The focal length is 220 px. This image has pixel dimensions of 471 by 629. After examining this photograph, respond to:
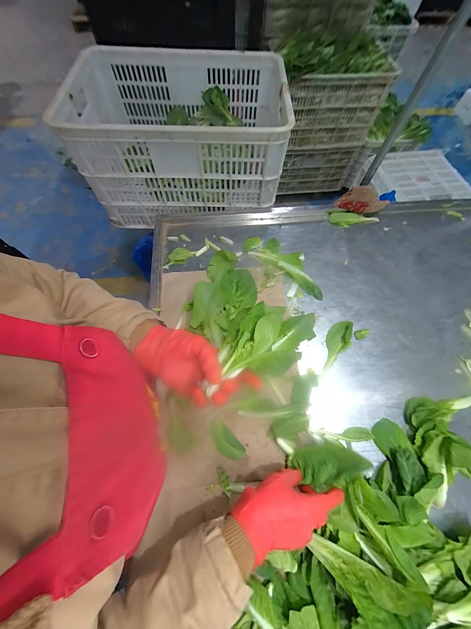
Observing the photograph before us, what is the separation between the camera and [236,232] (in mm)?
588

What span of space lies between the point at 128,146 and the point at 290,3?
116.5 cm

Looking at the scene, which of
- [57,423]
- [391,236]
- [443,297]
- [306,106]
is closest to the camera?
[57,423]

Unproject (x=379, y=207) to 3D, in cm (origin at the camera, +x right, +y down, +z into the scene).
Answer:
(39.3, -29.1, 59.7)

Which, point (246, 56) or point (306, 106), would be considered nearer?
point (246, 56)

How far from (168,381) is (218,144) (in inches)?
23.13

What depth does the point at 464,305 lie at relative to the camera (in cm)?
50.9

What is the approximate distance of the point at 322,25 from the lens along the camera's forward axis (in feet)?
3.392

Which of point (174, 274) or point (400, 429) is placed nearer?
point (400, 429)

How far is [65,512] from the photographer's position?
0.146 metres

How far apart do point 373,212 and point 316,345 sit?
41.8cm

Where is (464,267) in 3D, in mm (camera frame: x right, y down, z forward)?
(566, -117, 540)

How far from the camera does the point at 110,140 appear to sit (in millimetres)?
534

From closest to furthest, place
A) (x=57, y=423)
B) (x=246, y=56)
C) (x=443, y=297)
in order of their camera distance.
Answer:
(x=57, y=423) < (x=443, y=297) < (x=246, y=56)

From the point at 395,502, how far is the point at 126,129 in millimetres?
905

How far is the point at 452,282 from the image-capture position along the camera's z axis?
1.727ft

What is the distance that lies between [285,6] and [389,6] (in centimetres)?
69.9

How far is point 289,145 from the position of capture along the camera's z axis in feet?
4.080

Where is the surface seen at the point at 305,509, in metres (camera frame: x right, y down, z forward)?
(0.091, 0.253, 0.285)

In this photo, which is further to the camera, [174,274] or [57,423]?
[174,274]

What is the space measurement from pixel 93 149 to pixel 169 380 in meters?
0.633

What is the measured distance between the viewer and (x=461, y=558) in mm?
307

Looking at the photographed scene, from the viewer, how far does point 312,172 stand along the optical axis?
141.2 centimetres
